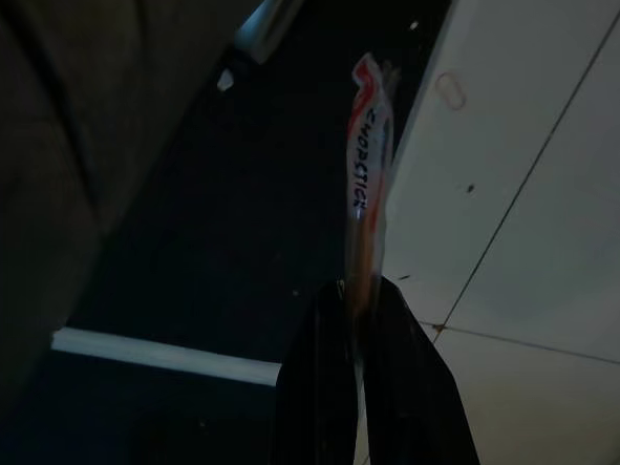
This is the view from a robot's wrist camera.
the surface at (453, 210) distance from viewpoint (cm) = 69.1
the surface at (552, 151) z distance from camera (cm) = 66.1
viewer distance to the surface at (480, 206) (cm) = 69.1
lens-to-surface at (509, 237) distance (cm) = 72.2
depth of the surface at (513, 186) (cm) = 68.1
